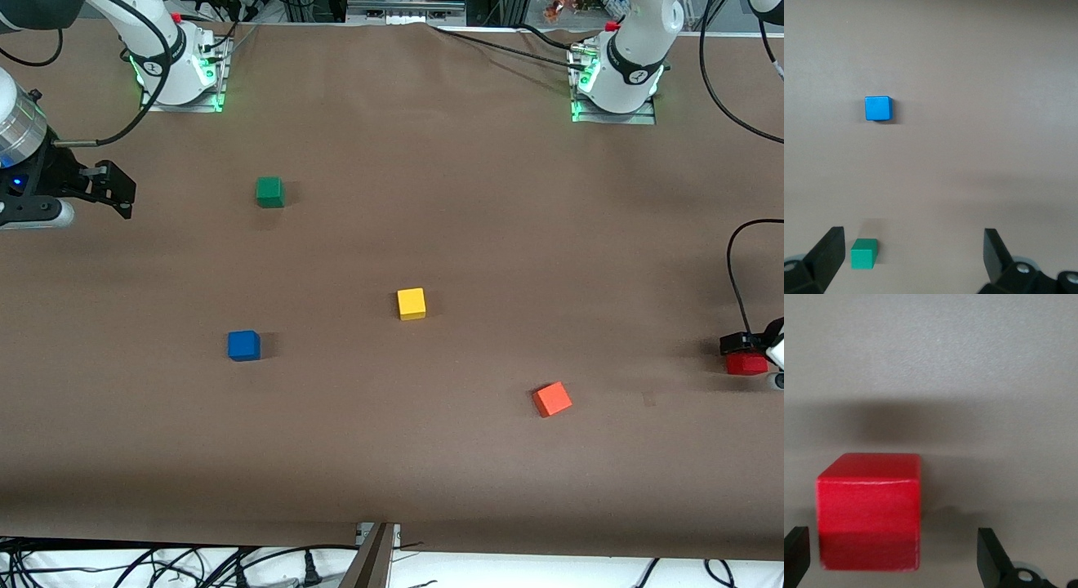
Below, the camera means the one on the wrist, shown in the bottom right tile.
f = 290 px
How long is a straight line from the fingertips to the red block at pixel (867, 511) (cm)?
4.0 cm.
